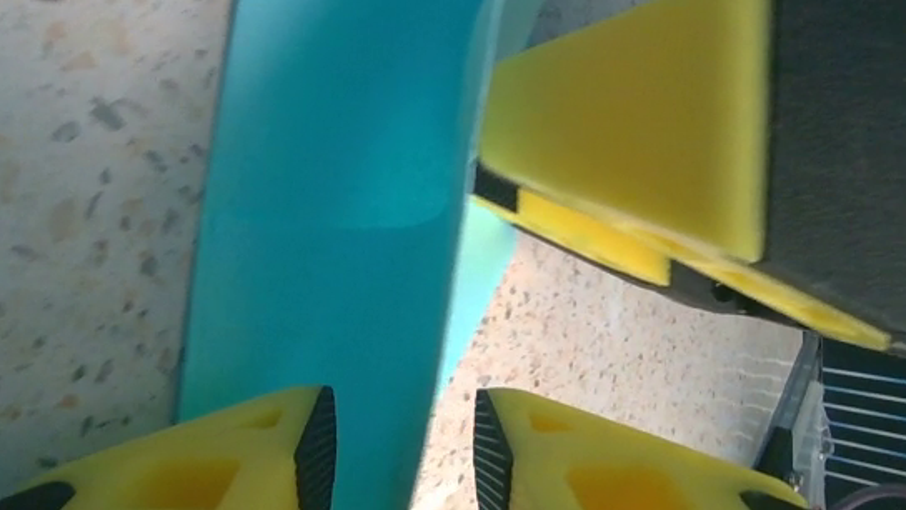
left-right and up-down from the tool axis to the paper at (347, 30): left: 1.1 centimeters; up: 4.2 centimeters
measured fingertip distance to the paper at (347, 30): 6.8 centimeters
